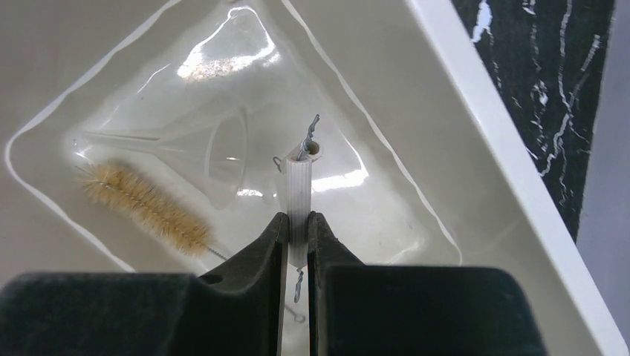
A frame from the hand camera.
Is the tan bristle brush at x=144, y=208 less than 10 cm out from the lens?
nope
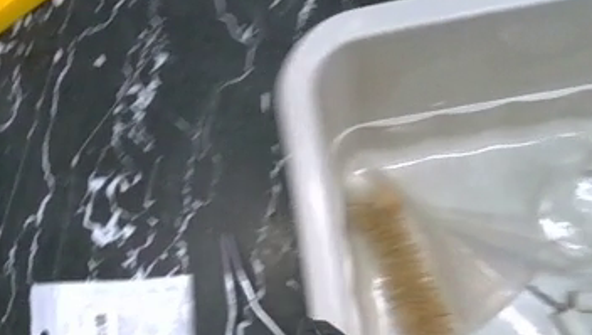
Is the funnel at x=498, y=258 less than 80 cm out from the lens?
yep
